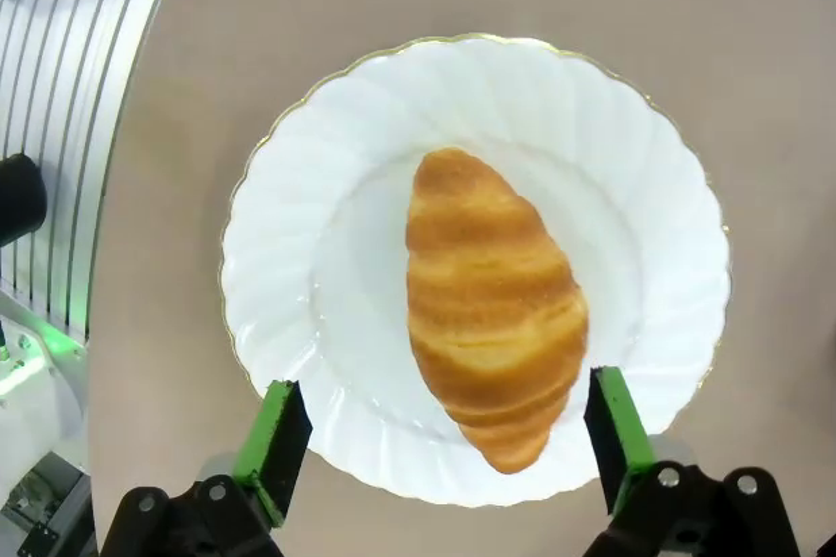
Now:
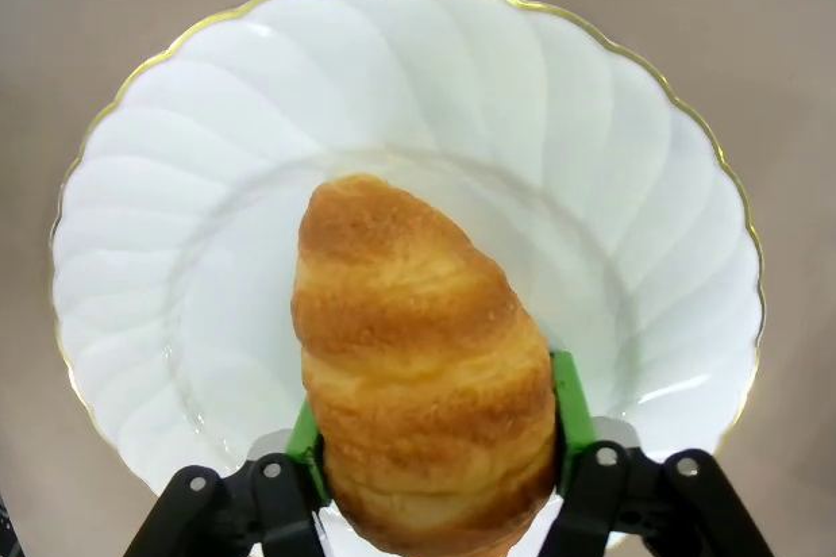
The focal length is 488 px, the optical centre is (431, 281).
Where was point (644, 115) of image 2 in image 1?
[634, 117]
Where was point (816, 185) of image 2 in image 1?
[764, 162]
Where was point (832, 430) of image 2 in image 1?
[812, 366]
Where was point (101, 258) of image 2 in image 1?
[272, 209]
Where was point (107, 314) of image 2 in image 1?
[268, 251]
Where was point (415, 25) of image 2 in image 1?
[499, 65]
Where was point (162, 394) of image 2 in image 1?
[301, 315]
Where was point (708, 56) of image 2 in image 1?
[677, 78]
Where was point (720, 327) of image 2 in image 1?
[698, 258]
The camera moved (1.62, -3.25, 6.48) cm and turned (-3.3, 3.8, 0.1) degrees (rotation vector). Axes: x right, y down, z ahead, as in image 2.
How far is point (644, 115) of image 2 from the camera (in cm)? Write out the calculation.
Same point in image 1: (634, 117)
Lens distortion: too large to triangulate
Depth by eye ≈ 9.4 cm
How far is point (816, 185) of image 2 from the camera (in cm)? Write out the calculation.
Same point in image 1: (764, 162)
Lens distortion: too large to triangulate
Depth by eye ≈ 11.0 cm
